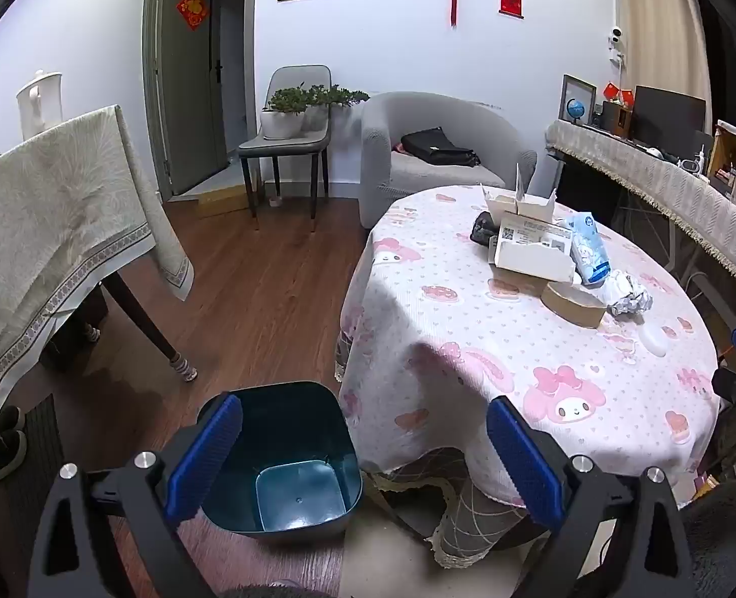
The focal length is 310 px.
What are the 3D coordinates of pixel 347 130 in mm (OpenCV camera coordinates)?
(-109, -948, 1559)

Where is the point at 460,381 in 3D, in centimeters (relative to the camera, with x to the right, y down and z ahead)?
(6.0, 5.3, 19.1)

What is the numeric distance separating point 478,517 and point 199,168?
2.791 meters

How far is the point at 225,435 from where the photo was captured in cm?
8.7

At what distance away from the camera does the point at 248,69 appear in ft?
4.354

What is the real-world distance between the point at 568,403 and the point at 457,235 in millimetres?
220

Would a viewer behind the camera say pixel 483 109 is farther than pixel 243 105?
No

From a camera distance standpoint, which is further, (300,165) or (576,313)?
(300,165)

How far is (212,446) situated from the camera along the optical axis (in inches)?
3.08

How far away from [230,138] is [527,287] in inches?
122.60

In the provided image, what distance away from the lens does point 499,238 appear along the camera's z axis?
0.264 metres

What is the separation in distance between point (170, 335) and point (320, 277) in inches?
23.09

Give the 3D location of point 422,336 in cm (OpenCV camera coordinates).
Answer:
(3.8, 2.6, 21.2)

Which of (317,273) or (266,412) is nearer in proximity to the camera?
(266,412)

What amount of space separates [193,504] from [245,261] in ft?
4.208

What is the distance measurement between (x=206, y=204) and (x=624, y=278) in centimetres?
192.2

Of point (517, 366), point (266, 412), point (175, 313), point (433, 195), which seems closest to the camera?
point (517, 366)

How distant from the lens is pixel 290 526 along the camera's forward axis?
1.575 ft

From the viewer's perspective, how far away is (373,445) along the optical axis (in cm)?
28.8

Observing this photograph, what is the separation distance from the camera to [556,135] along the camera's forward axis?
1.327 m

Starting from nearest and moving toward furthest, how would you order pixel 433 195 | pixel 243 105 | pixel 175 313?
1. pixel 433 195
2. pixel 175 313
3. pixel 243 105

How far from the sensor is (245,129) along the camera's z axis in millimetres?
2727

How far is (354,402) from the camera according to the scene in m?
0.345
